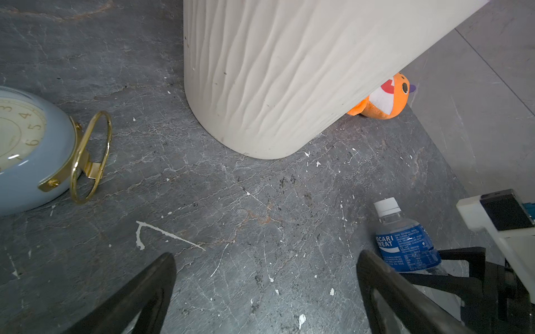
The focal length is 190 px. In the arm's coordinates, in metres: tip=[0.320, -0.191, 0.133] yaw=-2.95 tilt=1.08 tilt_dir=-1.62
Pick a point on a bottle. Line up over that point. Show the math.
Bottle: at (409, 253)
Where the gripper would land: (217, 276)
Offset right in the image ~ 0.253 m
Offset up in the image ~ 0.024 m
Image right, in the arm's axes = (cos(yaw), sin(yaw)) = (cos(-2.95), sin(-2.95)) = (-0.982, -0.190)
Image up, in the arm's axes = (-sin(yaw), cos(yaw)) = (0.190, -0.982)
Move = offset right * image right + offset up * image up = 0.253 * (-0.982, -0.190) + 0.024 * (0.190, -0.982) = (-0.244, -0.072) m
Target = tip + move = (0.320, -0.191) + (-0.244, -0.072) = (0.076, -0.263) m
Length of the move = sqrt((-0.244)**2 + (-0.072)**2) = 0.254 m
Lined up before the move (within 0.02 m)? 0.254 >= 0.02, so no
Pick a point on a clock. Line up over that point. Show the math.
Clock: at (45, 158)
Where the gripper would land: (217, 276)
Offset right in the image ~ -0.140 m
Offset up in the image ~ 0.065 m
Image right, in the arm's axes = (cos(yaw), sin(yaw)) = (cos(-2.95), sin(-2.95)) = (-0.982, -0.190)
Image up, in the arm's axes = (-sin(yaw), cos(yaw)) = (0.190, -0.982)
Move = offset right * image right + offset up * image up = -0.140 * (-0.982, -0.190) + 0.065 * (0.190, -0.982) = (0.150, -0.037) m
Target = tip + move = (0.320, -0.191) + (0.150, -0.037) = (0.470, -0.228) m
Length of the move = sqrt(0.150**2 + (-0.037)**2) = 0.154 m
Lined up before the move (within 0.02 m)? 0.154 >= 0.02, so no
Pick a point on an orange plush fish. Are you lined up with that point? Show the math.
Orange plush fish: at (385, 102)
Where the gripper would land: (217, 276)
Offset right in the image ~ 0.284 m
Offset up in the image ~ 0.279 m
Image right, in the arm's axes = (cos(yaw), sin(yaw)) = (cos(-2.95), sin(-2.95)) = (-0.982, -0.190)
Image up, in the arm's axes = (-sin(yaw), cos(yaw)) = (0.190, -0.982)
Move = offset right * image right + offset up * image up = 0.284 * (-0.982, -0.190) + 0.279 * (0.190, -0.982) = (-0.226, -0.328) m
Target = tip + move = (0.320, -0.191) + (-0.226, -0.328) = (0.094, -0.519) m
Length of the move = sqrt((-0.226)**2 + (-0.328)**2) = 0.398 m
Lined up (within 0.02 m)? 0.398 >= 0.02, so no
